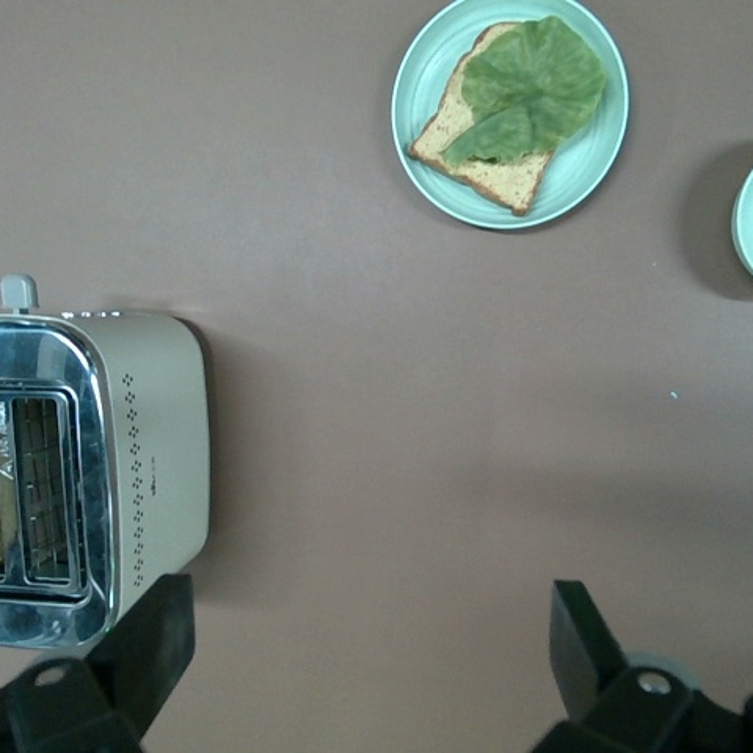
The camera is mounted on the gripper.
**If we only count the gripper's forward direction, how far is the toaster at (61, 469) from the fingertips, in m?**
It's 0.269 metres.

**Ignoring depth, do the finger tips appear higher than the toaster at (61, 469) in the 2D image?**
No.

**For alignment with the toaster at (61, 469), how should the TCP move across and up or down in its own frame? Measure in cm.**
It's 24.2 centimetres to the left and 2.4 centimetres down.

